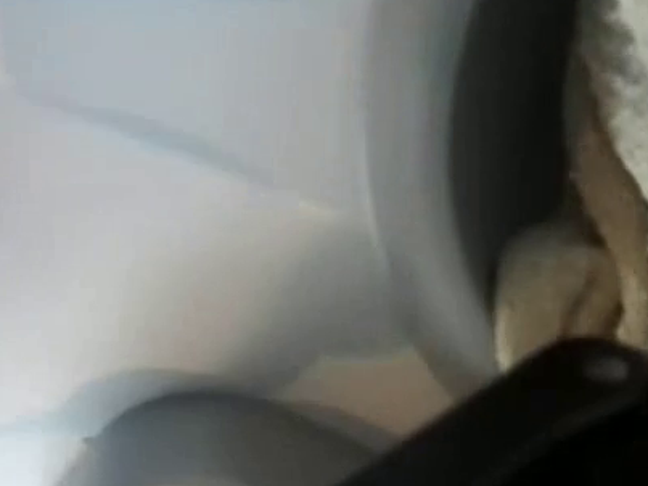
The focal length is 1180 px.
Q: How far into the scene is point <34, 242>, counting from the camera? Round it.
A: About 0.16 m from the camera.
Q: Say the depth of point <196, 89>. Round it.
A: Its depth is about 0.14 m.
Q: Find which of point <295, 4> and point <190, 430> lies farther from the camera.
A: Point <190, 430> is further.
Q: Quick one: depth of point <0, 47>? Round it.
A: Maybe 0.14 m.
Q: Tell me the distance between point <0, 47> and point <190, 430>. Round it.
A: Roughly 0.06 m.
